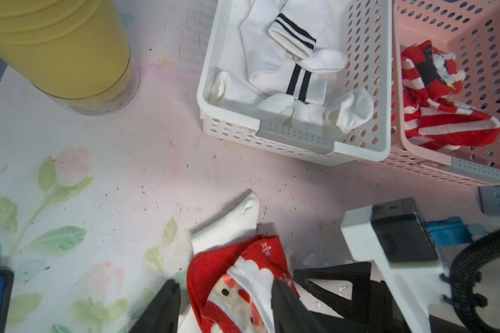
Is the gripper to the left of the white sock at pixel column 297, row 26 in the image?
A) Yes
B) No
A

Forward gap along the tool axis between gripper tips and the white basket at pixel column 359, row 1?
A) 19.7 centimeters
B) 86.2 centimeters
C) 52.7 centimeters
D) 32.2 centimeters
D

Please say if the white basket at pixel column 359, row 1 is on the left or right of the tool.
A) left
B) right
B

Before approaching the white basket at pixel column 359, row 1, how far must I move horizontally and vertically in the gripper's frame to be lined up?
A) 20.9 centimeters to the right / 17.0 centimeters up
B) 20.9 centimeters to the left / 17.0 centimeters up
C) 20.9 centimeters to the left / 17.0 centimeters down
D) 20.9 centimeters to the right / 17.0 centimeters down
A

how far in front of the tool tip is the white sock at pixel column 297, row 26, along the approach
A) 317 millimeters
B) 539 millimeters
A

